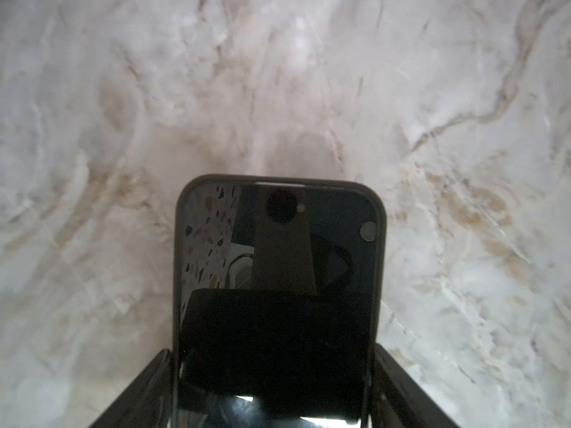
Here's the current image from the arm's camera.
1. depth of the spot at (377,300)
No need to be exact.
3 in
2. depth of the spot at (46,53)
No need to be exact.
3 in
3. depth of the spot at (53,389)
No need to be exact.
3 in
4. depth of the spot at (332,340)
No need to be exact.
3 in
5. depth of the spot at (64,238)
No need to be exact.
3 in
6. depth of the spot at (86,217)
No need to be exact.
3 in
